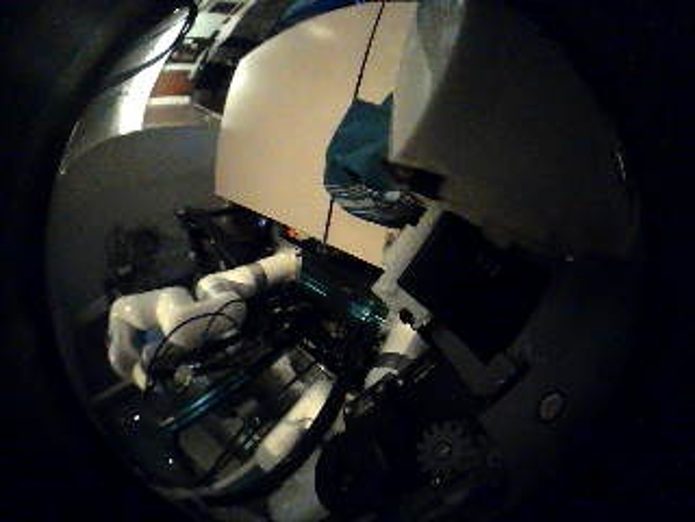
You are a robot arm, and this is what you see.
Question: distance from camera to point (244, 131)?
Answer: 50.2 cm

Question: Work out how far point (207, 270) is from point (339, 190).
Answer: 118.6 cm

Question: Determine whether point (239, 281) is located at a distance greater than 20 cm from the camera.
Answer: yes

Question: How far does point (339, 190) lie from the point of view of this shot?
Answer: 32.6 cm

Question: Estimate depth: point (259, 277).
Answer: 46.7 cm

